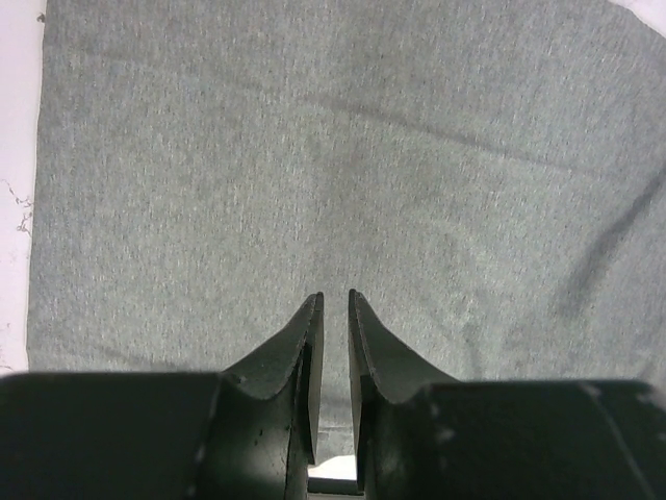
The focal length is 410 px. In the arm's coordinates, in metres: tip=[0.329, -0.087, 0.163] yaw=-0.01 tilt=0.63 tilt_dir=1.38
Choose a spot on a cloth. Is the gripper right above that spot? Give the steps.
Cloth: pixel (454, 160)
Going straight down, the gripper lands at: (309, 222)
Gap right in the picture ~ 0.106 m
Gap up in the picture ~ 0.043 m
Picture right, in the arm's axes = (cos(yaw), sin(yaw)) = (cos(-0.01), sin(-0.01)) = (1.000, -0.010)
Picture up, in the arm's axes = (-sin(yaw), cos(yaw)) = (0.010, 1.000)
Move = gap right * picture right + gap up * picture up = 0.106 * (1.000, -0.010) + 0.043 * (0.010, 1.000) = (0.106, 0.042) m
New position = tip + move = (0.329, -0.087) + (0.106, 0.042) = (0.435, -0.045) m
Length of the move = sqrt(0.106**2 + 0.042**2) = 0.114 m
Lined up (within 0.02 m)? 0.114 >= 0.02, so no
